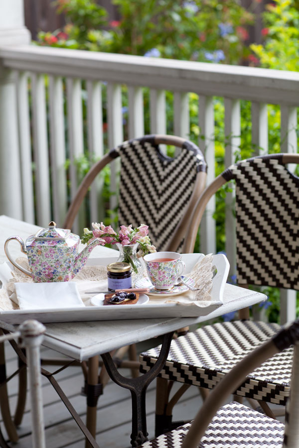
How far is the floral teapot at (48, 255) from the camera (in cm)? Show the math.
Endpoints: (4, 243), (104, 243)
Real size ≈ 22.4 cm
Size in the image = 104 − 4 = 100 px
Focal length ≈ 1360 px
Distance = focal length × real size / size in the image = 1360 × 22.4 / 100 = 304.6 cm
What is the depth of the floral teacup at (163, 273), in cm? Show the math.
Endpoints: (146, 268), (184, 268)
Real size ≈ 8.5 cm
Size in the image = 184 − 146 = 38 px
Distance = focal length × real size / size in the image = 1360 × 8.5 / 38 = 304.2 cm
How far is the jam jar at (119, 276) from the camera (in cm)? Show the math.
Endpoints: (119, 262), (119, 289)
Real size ≈ 6.1 cm
Size in the image = 289 − 262 = 27 px
Distance = focal length × real size / size in the image = 1360 × 6.1 / 27 = 307.3 cm
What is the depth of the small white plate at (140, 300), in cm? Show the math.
Endpoints: (90, 299), (149, 299)
Real size ≈ 12.7 cm
Size in the image = 149 − 90 = 59 px
Distance = focal length × real size / size in the image = 1360 × 12.7 / 59 = 292.7 cm
